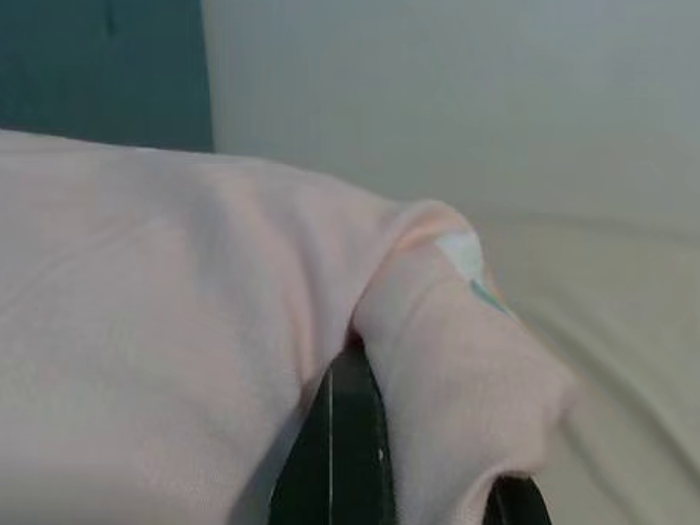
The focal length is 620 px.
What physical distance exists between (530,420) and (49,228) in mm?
89

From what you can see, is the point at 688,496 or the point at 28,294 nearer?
the point at 28,294

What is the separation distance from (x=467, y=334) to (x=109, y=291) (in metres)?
0.059

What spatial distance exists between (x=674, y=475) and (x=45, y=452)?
1.868 feet

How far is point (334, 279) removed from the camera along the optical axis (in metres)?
0.112

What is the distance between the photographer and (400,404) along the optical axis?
8.1cm

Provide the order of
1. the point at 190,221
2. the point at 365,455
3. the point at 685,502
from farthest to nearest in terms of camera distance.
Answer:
the point at 685,502 → the point at 190,221 → the point at 365,455

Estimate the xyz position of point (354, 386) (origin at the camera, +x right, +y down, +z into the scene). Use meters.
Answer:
(0.000, 0.017, 0.086)

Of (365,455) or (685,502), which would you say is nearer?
(365,455)

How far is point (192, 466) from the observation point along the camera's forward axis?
0.082m

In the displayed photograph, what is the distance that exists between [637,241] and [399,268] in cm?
85.9

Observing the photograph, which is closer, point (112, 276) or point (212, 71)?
point (112, 276)

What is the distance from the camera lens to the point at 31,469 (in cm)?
7.6

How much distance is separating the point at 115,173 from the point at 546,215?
2.733 ft

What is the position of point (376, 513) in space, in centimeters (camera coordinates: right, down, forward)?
(0.3, 2.7, 6.6)

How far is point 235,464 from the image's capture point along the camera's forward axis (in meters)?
0.083

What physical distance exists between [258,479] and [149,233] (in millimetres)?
57

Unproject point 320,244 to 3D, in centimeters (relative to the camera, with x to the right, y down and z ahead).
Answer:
(-0.6, -0.3, 12.0)

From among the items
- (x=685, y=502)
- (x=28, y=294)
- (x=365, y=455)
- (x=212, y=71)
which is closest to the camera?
(x=365, y=455)

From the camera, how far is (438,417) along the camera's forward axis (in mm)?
76

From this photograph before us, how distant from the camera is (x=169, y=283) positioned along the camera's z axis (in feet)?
0.357

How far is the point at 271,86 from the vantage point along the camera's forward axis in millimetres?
849

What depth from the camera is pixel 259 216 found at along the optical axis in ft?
0.411
